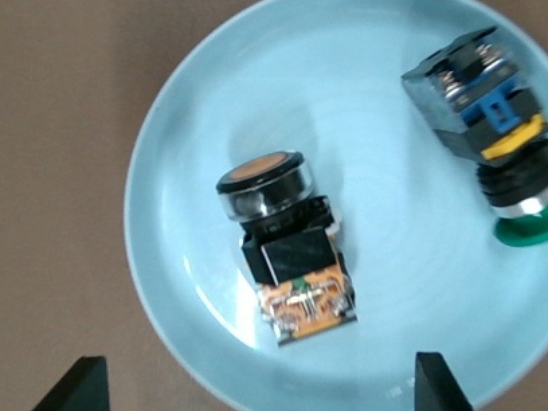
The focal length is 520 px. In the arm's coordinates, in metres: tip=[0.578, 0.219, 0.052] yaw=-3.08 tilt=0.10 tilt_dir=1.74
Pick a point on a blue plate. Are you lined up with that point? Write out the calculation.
Blue plate: at (300, 74)
Going straight down, the gripper lands at: (269, 311)
Gap right in the image ≈ 0.014 m
Gap up in the image ≈ 0.089 m
Image right, in the arm's axes = (cos(yaw), sin(yaw)) = (cos(-3.08), sin(-3.08)) = (-0.998, -0.062)
Image up, in the arm's axes = (-sin(yaw), cos(yaw)) = (0.062, -0.998)
Move = gap right × image right + gap up × image up = 0.014 × (-0.998, -0.062) + 0.089 × (0.062, -0.998) = (-0.008, -0.090) m
Target = tip + move = (0.578, 0.219) + (-0.008, -0.090) = (0.570, 0.129) m
Length of the move = √((-0.008)² + (-0.090)²) = 0.090 m
Lined up (within 0.02 m)? 0.090 ≥ 0.02, so no
